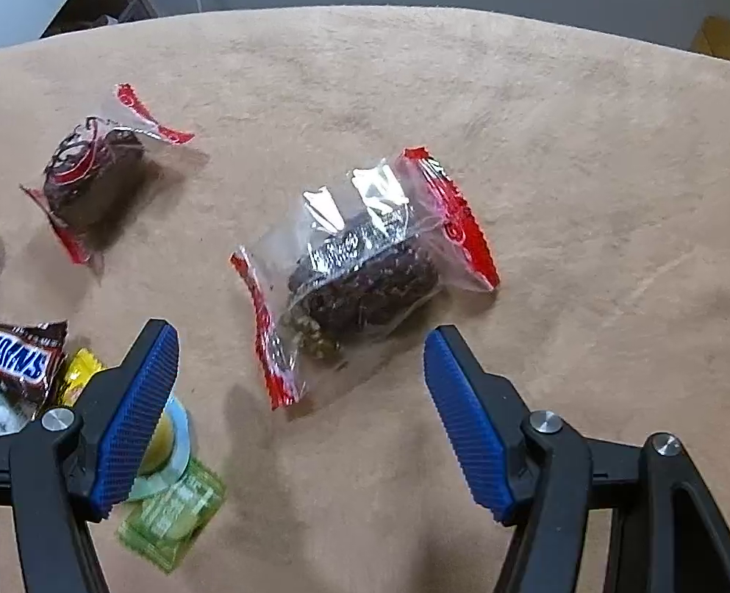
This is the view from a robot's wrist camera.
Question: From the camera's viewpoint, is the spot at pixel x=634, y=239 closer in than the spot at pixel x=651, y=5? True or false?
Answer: True.

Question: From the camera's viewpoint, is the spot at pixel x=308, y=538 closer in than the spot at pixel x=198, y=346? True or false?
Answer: True.

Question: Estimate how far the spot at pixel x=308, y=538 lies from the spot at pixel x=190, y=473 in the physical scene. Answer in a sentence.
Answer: The distance is about 45 mm.

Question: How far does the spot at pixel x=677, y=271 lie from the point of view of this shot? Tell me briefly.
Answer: Maybe 139 mm.

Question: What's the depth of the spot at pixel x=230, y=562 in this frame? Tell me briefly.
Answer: Somewhere near 131 mm.

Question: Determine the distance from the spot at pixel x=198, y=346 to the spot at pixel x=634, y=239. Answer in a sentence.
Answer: My estimate is 162 mm.

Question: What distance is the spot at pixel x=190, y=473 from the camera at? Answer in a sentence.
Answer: The spot at pixel x=190, y=473 sits about 139 mm away.

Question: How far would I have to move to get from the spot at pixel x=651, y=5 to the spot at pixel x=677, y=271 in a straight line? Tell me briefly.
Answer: ~616 mm

